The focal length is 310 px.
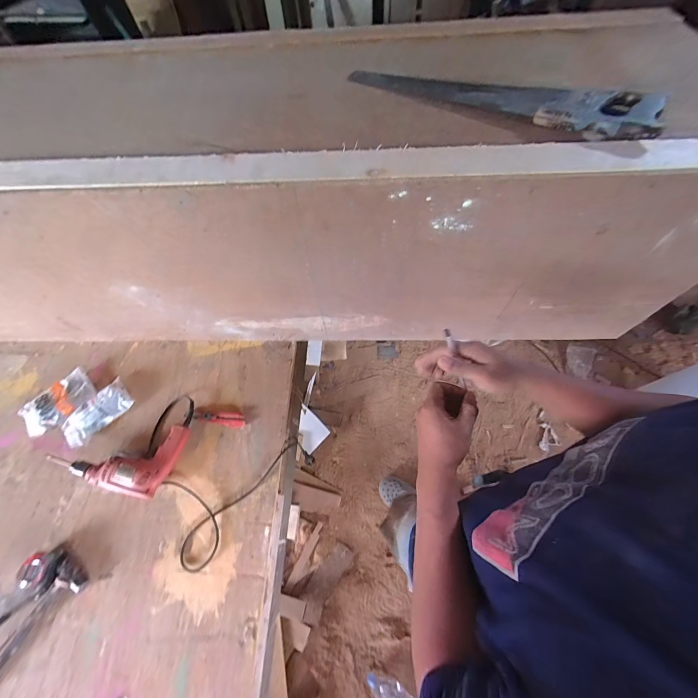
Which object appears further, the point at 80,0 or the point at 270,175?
the point at 80,0

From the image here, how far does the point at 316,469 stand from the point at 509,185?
1.351 metres

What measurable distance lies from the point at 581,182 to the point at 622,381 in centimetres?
166.5

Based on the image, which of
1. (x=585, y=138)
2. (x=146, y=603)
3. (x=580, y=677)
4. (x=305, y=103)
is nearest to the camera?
(x=580, y=677)

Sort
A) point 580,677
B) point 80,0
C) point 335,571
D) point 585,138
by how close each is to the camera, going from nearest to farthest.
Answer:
point 580,677 < point 585,138 < point 335,571 < point 80,0

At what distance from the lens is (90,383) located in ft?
2.784

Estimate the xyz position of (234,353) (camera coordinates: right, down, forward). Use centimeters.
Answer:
(-32.8, 1.3, 88.5)

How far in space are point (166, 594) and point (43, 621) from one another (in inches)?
9.30

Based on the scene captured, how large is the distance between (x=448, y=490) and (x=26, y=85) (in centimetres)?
114.8

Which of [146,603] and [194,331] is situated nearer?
[146,603]

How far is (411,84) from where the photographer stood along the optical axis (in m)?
0.581

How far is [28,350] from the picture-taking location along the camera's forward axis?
0.954m

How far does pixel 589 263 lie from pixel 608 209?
0.449 feet

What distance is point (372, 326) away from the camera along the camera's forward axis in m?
0.825

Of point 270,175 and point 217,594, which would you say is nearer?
point 270,175

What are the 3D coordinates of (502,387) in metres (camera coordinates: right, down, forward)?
(0.223, 0.057, 0.447)

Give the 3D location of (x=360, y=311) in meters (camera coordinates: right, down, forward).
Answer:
(0.027, -0.091, 0.744)

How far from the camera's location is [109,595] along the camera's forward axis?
25.00 inches

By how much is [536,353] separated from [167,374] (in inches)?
69.13

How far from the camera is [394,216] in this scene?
1.658 feet

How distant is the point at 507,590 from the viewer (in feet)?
0.840

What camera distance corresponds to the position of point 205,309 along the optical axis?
0.768m

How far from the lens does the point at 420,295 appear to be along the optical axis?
690mm
